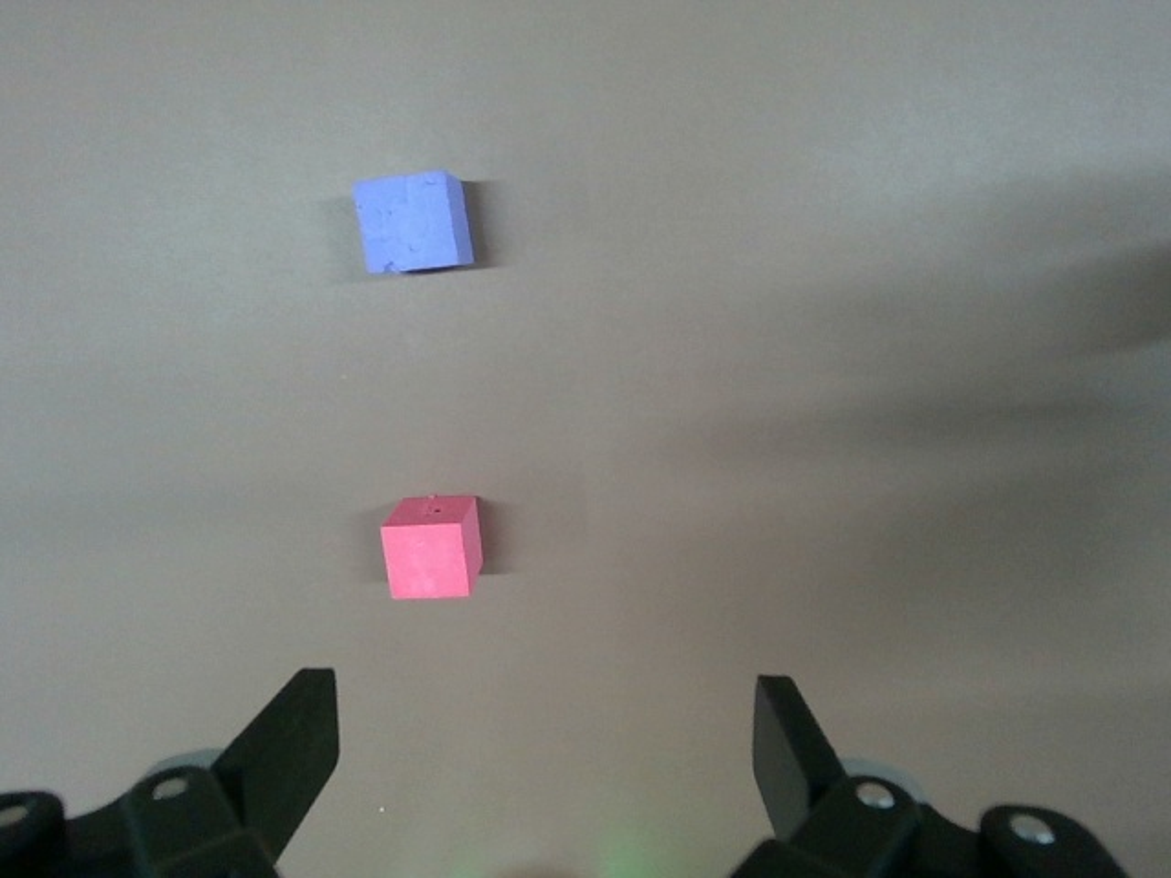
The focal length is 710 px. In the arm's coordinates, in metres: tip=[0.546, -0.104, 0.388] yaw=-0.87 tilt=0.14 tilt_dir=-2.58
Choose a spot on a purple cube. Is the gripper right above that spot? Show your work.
Purple cube: at (414, 224)
Where the gripper would land: (587, 411)
Gap right in the image ≈ -0.109 m
Gap up in the image ≈ 0.136 m
Image right, in the arm's axes = (cos(yaw), sin(yaw)) = (cos(-0.87), sin(-0.87)) = (0.645, -0.764)
Image up, in the arm's axes = (-sin(yaw), cos(yaw)) = (0.764, 0.645)
Move = gap right * image right + gap up * image up = -0.109 * (0.645, -0.764) + 0.136 * (0.764, 0.645) = (0.034, 0.171) m
New position = tip + move = (0.546, -0.104) + (0.034, 0.171) = (0.580, 0.067) m
Length of the move = sqrt(0.034^2 + 0.171^2) = 0.174 m
Lined up (within 0.02 m)? 0.174 >= 0.02, so no
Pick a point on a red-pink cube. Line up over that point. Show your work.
Red-pink cube: at (432, 549)
Where the gripper would land: (587, 411)
Gap right in the image ≈ -0.114 m
Gap up in the image ≈ -0.092 m
Image right, in the arm's axes = (cos(yaw), sin(yaw)) = (cos(-0.87), sin(-0.87)) = (0.645, -0.764)
Image up, in the arm's axes = (-sin(yaw), cos(yaw)) = (0.764, 0.645)
Move = gap right * image right + gap up * image up = -0.114 * (0.645, -0.764) + (-0.092) * (0.764, 0.645) = (-0.144, 0.028) m
New position = tip + move = (0.546, -0.104) + (-0.144, 0.028) = (0.402, -0.076) m
Length of the move = sqrt((-0.144)^2 + 0.028^2) = 0.147 m
Lined up before moving (within 0.02 m)? 0.147 >= 0.02, so no
